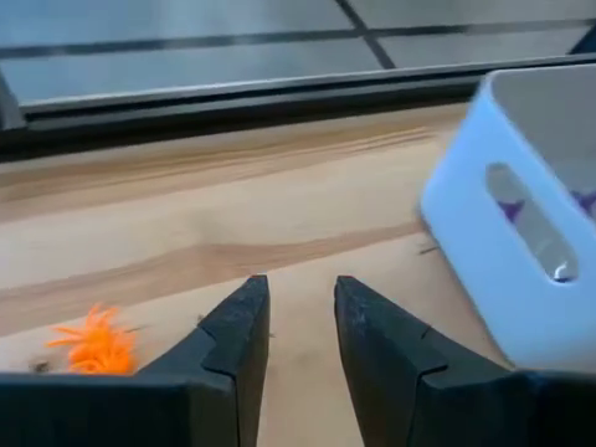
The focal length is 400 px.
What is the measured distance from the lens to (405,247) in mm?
232

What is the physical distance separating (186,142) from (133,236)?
70mm

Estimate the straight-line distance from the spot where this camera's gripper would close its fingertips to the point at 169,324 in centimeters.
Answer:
9.3

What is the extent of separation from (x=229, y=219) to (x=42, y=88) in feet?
4.877

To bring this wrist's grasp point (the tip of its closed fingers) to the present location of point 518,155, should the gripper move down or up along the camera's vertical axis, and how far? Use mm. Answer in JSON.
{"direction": "up", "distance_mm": 48}

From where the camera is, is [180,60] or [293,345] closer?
[293,345]

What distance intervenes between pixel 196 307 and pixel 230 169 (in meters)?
0.086

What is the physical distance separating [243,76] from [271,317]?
5.186 ft

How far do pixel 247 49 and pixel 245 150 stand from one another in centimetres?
166.1

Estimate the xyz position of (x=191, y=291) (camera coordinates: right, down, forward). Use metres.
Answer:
(-0.050, 0.032, 0.187)

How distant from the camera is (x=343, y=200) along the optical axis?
0.240 metres

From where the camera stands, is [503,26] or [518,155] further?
[503,26]

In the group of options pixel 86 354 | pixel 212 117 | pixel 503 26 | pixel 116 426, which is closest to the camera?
pixel 116 426

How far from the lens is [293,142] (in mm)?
256

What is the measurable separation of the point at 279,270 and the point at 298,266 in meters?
0.010

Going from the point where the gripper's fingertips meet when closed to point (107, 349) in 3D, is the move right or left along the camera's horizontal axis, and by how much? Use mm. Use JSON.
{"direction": "left", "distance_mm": 82}

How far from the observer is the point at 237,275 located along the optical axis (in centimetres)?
19.7

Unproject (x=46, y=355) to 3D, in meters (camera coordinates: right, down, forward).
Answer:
(-0.103, 0.054, 0.157)

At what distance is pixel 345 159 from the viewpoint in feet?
0.848

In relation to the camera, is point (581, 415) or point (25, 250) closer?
point (581, 415)

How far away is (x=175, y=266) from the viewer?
19.2 centimetres

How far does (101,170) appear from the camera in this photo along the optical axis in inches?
8.34

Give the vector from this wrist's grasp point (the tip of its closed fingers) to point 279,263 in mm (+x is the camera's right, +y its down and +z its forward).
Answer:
(-12, 1, 97)

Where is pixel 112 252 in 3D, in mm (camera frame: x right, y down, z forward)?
(-90, 14, 188)

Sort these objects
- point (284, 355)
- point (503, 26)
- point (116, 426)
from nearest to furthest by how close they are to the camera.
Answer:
point (116, 426), point (284, 355), point (503, 26)

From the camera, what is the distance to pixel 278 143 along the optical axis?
0.829 ft

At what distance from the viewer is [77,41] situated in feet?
5.040
